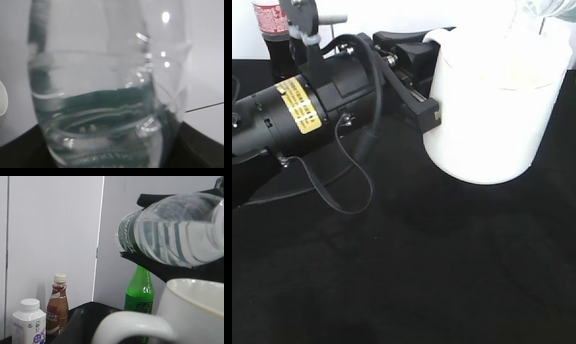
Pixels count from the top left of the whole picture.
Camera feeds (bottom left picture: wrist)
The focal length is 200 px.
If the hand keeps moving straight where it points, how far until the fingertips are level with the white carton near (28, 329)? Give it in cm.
Close to 24.1 cm.
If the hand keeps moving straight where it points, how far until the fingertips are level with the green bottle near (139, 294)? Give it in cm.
Close to 29.7 cm.
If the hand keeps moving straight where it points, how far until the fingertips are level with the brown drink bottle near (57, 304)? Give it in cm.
Close to 36.2 cm.
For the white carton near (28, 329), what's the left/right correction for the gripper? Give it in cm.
Something like 12.9 cm left.
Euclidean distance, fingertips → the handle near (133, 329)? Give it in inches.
Close to 1.8 in.
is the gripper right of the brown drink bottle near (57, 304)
Yes
